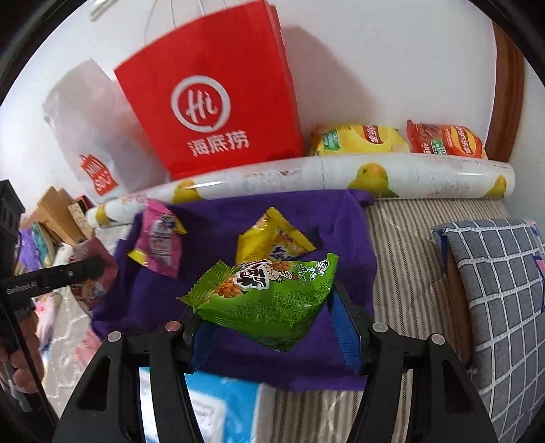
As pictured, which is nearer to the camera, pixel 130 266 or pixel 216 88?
pixel 216 88

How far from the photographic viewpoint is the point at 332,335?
0.162 metres

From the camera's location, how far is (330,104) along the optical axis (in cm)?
31.2

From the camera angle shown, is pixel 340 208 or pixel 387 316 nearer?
pixel 387 316

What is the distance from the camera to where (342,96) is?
29.8 cm

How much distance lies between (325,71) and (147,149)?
13.17 inches

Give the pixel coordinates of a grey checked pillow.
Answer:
(497, 279)

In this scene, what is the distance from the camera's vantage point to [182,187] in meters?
0.271

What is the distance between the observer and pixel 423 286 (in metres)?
0.180

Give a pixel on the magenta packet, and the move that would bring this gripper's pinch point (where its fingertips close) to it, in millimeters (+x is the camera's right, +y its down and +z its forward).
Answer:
[158,239], offset (-146, -28, 100)

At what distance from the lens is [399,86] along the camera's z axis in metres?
0.257

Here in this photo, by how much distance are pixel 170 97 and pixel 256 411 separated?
337mm

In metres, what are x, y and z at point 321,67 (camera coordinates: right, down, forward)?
(0.073, -0.271, 0.261)

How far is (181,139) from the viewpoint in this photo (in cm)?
26.6

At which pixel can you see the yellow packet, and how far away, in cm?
(273, 239), 19.6 cm

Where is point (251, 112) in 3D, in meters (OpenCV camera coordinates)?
(-0.032, -0.147, 0.229)

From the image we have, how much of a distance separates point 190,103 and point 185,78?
0.037m

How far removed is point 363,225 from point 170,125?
11.23 inches

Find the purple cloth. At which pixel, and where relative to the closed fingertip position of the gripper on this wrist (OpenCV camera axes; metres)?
(211, 232), offset (-0.091, -0.036, 0.151)

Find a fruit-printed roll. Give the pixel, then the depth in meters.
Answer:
(307, 177), 0.241 meters

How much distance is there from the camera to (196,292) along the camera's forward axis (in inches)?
3.52

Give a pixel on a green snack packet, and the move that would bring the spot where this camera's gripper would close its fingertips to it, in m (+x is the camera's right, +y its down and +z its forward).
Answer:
(269,300), offset (-0.004, -0.006, -0.040)

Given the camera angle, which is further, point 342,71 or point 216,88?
point 342,71
